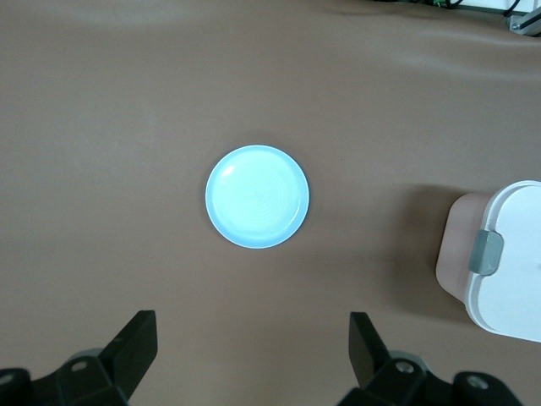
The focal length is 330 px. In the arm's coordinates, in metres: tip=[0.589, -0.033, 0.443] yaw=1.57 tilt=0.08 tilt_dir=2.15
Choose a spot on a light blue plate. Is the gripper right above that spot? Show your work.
Light blue plate: at (258, 196)
Spot straight below the gripper: (252, 229)
Offset right in the image ≈ 0.012 m
Offset up in the image ≈ 0.061 m
Image right, in the arm's axes = (cos(yaw), sin(yaw)) = (cos(1.57), sin(1.57)) = (0.001, 1.000)
Image up, in the arm's axes = (-sin(yaw), cos(yaw)) = (-1.000, 0.001)
Move = offset right × image right + offset up × image up = 0.012 × (0.001, 1.000) + 0.061 × (-1.000, 0.001) = (-0.061, 0.012) m
Target = tip + move = (0.589, -0.033) + (-0.061, 0.012) = (0.528, -0.021) m
Length of the move = √((-0.061)² + 0.012²) = 0.062 m
Lined up (within 0.02 m)? 0.062 ≥ 0.02, so no
